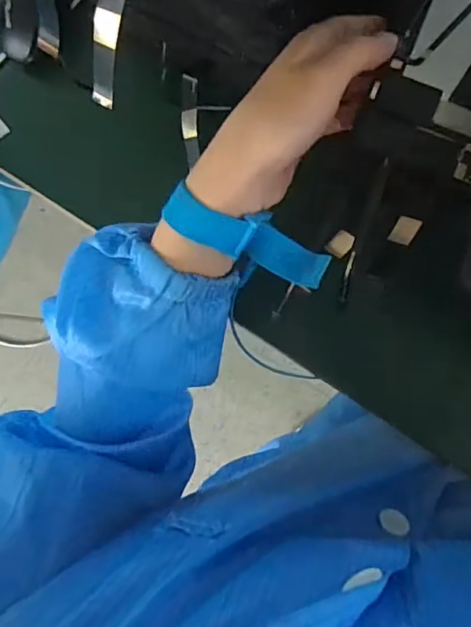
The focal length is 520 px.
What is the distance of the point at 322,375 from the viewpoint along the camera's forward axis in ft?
1.213

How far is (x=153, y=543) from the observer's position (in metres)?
0.261

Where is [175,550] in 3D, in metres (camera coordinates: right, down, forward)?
(-0.028, 0.114, 0.255)

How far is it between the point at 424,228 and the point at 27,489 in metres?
0.267

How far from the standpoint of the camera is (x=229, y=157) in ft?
0.764

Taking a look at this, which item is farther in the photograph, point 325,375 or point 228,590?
point 325,375

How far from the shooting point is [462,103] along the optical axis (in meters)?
0.265

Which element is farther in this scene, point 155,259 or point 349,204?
point 349,204

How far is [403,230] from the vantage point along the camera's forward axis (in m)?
0.325

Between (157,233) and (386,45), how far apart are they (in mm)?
142

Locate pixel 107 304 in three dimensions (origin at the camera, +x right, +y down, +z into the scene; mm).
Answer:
(-66, -5, 272)

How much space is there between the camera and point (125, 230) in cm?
27.9

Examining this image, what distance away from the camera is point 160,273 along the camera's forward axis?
0.256 meters

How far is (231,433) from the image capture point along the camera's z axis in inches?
43.90

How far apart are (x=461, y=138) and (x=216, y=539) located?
0.239 meters

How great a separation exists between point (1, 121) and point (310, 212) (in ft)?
0.845

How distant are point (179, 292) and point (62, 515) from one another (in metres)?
0.124

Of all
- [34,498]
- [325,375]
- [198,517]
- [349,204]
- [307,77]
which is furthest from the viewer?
[325,375]

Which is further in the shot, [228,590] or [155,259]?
[155,259]

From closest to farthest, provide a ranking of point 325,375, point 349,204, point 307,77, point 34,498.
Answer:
point 307,77, point 34,498, point 349,204, point 325,375

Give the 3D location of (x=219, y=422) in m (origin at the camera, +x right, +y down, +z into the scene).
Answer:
(-0.033, 0.230, 1.113)

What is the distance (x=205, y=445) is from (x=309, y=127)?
947 mm

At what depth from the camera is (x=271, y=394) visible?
1138 mm
